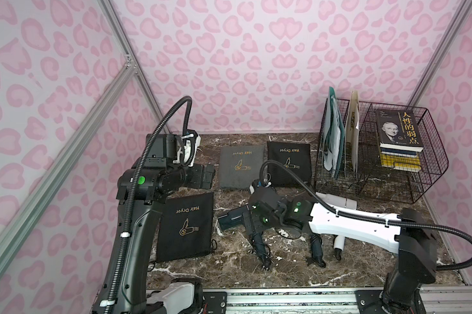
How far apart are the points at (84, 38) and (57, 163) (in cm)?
39.8
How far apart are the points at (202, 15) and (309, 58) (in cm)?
43.0
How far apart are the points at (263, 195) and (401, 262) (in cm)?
31.6
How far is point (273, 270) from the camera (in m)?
0.819
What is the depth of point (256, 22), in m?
0.878
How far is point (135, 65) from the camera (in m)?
0.948
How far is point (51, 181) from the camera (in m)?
0.583
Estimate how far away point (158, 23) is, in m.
0.867
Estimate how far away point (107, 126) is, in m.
0.846
